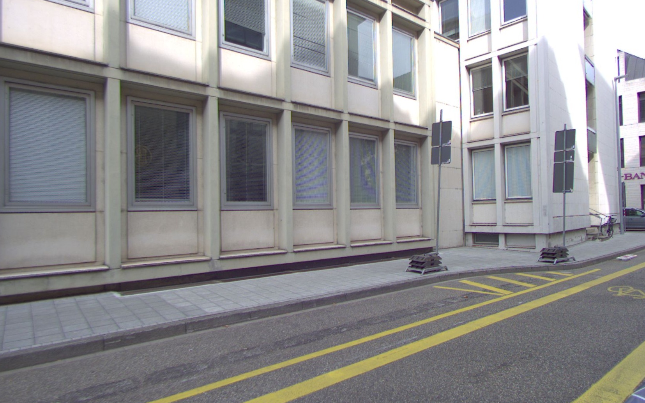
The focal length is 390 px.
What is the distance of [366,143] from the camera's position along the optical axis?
1259 centimetres

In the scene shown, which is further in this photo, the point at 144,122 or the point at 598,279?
the point at 144,122

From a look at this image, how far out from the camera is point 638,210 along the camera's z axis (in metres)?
27.3

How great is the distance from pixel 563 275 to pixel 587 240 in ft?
30.9

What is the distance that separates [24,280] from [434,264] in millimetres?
8327

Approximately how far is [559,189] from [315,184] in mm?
7567

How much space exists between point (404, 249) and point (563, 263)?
453 cm

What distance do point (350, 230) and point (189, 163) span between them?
478 cm

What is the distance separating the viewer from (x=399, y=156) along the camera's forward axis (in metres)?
13.5

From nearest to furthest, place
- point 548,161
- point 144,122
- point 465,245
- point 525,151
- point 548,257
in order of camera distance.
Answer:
point 144,122
point 548,257
point 548,161
point 525,151
point 465,245

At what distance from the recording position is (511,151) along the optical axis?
14.3 metres

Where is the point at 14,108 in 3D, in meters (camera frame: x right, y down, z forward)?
(-5.35, -1.56, 6.89)

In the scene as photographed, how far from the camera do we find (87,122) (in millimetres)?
7471

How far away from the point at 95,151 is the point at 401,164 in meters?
9.38

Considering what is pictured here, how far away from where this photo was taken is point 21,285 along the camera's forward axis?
6541 mm

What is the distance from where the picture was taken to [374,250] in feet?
37.9

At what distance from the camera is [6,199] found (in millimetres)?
6723

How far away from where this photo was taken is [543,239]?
13342mm

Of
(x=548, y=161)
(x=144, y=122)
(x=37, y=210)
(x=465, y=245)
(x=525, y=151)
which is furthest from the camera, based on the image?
(x=465, y=245)

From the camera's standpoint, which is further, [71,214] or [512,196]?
[512,196]

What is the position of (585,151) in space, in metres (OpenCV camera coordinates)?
(11.45, -2.09, 16.48)

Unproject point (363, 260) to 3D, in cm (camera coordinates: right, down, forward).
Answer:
(122, 166, 1136)

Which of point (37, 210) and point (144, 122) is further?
point (144, 122)
